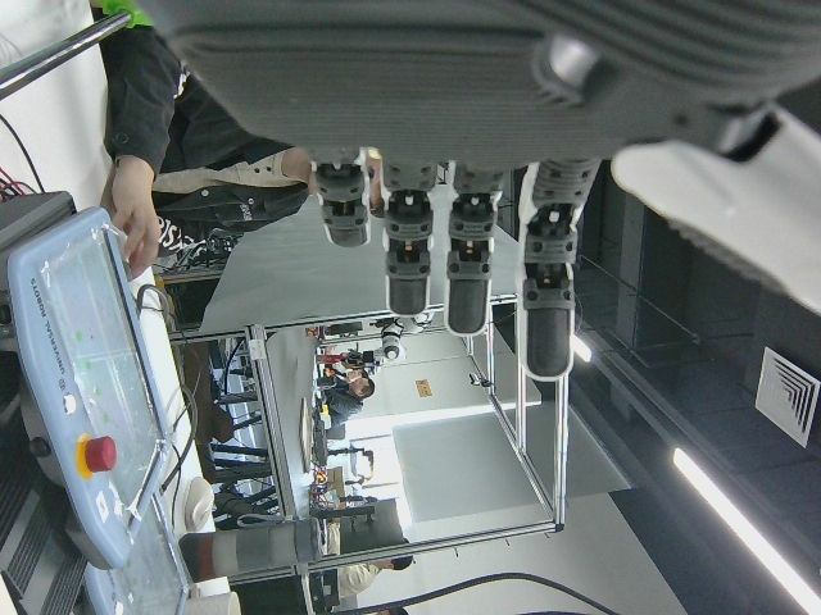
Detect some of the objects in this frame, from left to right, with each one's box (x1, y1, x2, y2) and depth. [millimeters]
metal tube: [0, 12, 131, 100]; 575 mm
white computer mouse: [185, 477, 214, 532]; 1061 mm

